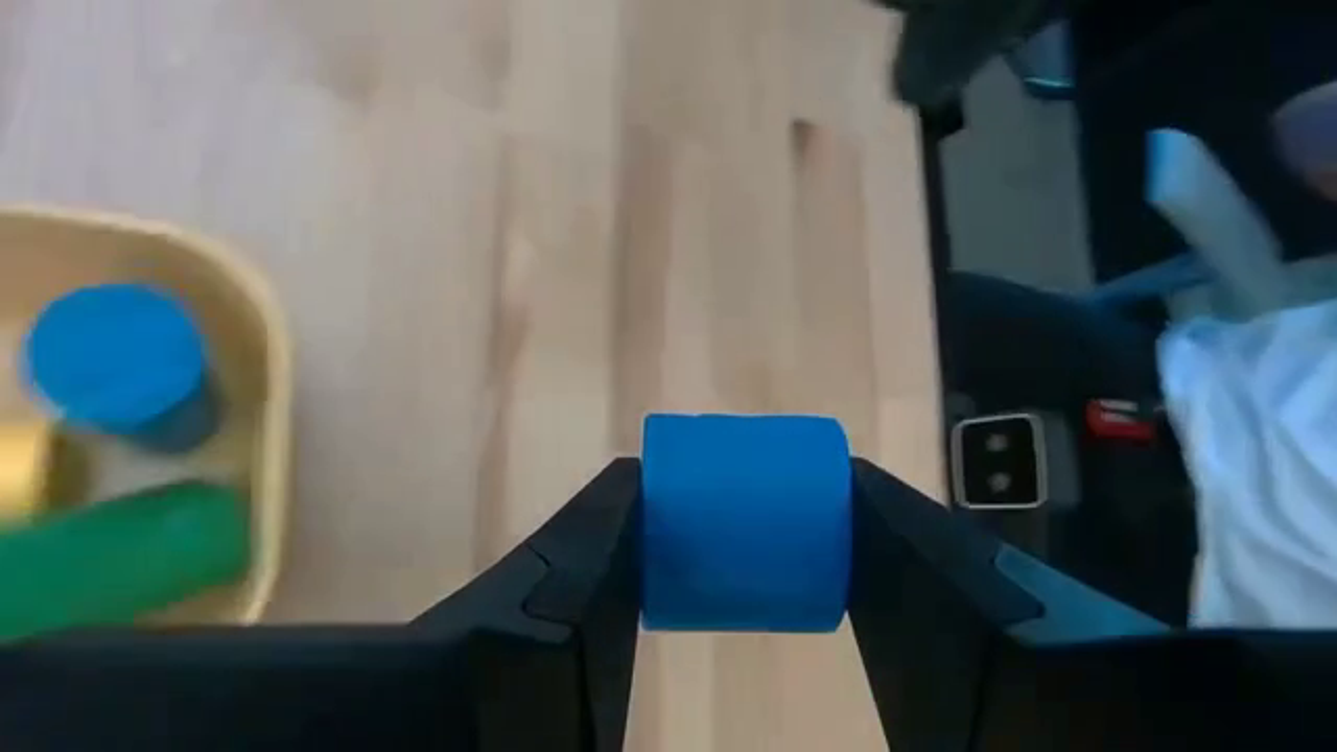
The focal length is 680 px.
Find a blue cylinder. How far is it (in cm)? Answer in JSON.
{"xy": [115, 360], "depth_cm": 14.0}
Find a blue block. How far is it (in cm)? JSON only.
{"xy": [744, 523], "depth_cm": 9.4}
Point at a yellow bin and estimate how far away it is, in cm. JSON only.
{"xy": [247, 356], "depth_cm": 18.1}
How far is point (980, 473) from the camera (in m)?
0.323
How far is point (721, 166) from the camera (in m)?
0.310
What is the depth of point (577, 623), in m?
0.062
